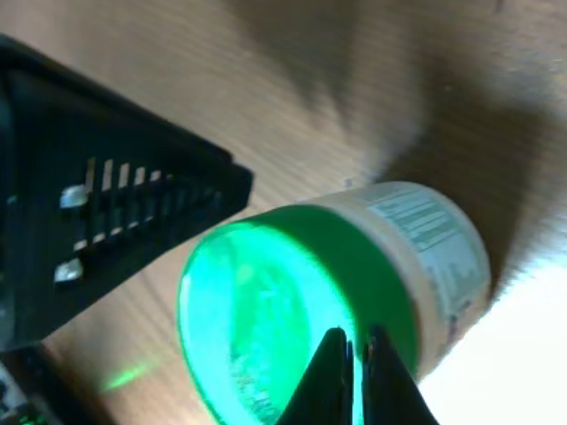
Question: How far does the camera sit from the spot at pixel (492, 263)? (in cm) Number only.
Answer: 16.0

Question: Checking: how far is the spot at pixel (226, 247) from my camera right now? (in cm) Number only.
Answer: 12.2

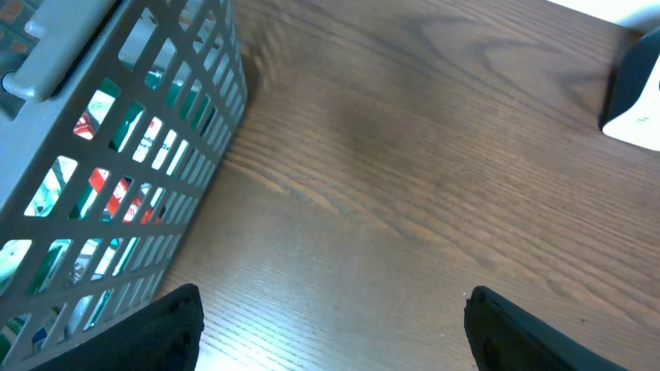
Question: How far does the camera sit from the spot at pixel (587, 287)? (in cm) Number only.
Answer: 36.7

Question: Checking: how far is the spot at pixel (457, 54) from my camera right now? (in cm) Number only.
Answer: 41.0

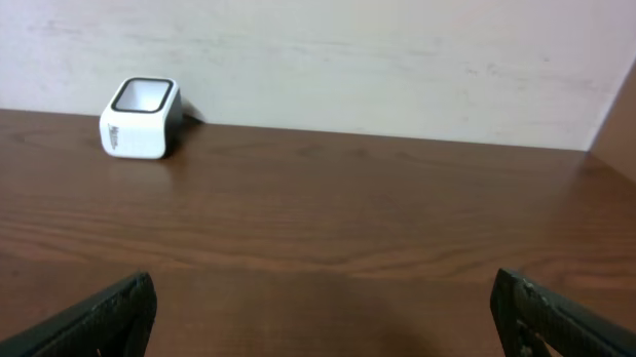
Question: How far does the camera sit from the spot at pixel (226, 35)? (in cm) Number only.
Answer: 54.0

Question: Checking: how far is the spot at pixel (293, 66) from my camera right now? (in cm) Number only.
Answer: 56.6

